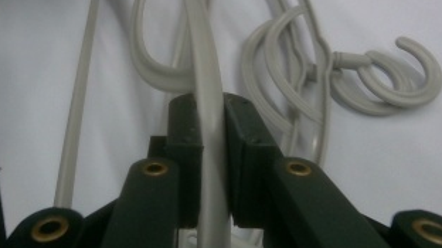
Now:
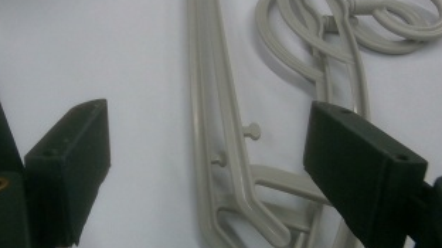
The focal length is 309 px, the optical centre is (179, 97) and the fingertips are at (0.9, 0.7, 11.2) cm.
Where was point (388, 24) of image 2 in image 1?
[370, 84]
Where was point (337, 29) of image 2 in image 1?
[317, 81]
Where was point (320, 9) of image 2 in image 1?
[309, 54]
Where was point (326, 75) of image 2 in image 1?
[294, 128]
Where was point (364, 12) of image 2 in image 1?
[349, 66]
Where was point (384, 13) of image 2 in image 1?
[368, 71]
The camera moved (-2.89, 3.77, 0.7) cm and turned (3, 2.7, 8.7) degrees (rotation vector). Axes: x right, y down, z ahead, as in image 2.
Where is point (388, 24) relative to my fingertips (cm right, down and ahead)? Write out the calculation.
Same point in image 1: (370, 84)
Lens distortion: small
With the camera's turn undone = (370, 84) rotated by (-3, -2.7, -8.7) degrees = (347, 73)
Disparity in y = 73 - 24 = 49 px
Pixels from centre = 73 - 97 = -24 px
Depth = (focal length * move down - pixels from centre * move ahead) / disparity = (309 * 3.77 - (-24) * 0.7) / 49 = (1164.93 - (-16.8)) / 49 = 1181.73 / 49 = 24.1 cm
Right of the camera ≈ 16.5 cm
Down from the camera ≈ -5.7 cm
From the fingertips = (right, down, depth) - fingertips = (16.5, -5.7, 24.1) - (0.9, 0.7, 11.2) = (15.6, -6.4, 12.9) cm
If I closed now, would that point be between the fingertips? no
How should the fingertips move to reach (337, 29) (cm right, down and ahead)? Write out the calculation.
Same point in image 1: (317, 81)
Lens distortion: small
With the camera's turn undone = (317, 81) rotated by (-3, -2.7, -8.7) degrees = (297, 78)
Disparity in y = 78 - 29 = 49 px
Pixels from centre = 78 - 97 = -19 px
Depth = (focal length * move down - pixels from centre * move ahead) / disparity = (309 * 3.77 - (-19) * 0.7) / 49 = (1164.93 - (-13.3)) / 49 = 1178.23 / 49 = 24.0 cm
Right of the camera ≈ 12.5 cm
Down from the camera ≈ -5.3 cm
From the fingertips = (right, down, depth) - fingertips = (12.5, -5.3, 24.0) - (0.9, 0.7, 11.2) = (11.6, -6.0, 12.8) cm
If I closed now, would that point be between the fingertips? no
